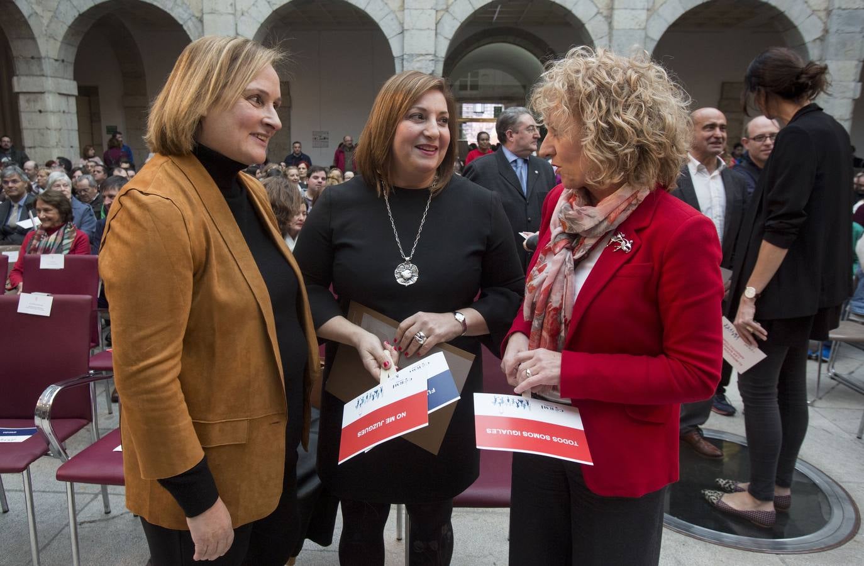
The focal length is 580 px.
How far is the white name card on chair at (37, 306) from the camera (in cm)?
247.7
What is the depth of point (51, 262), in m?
3.629
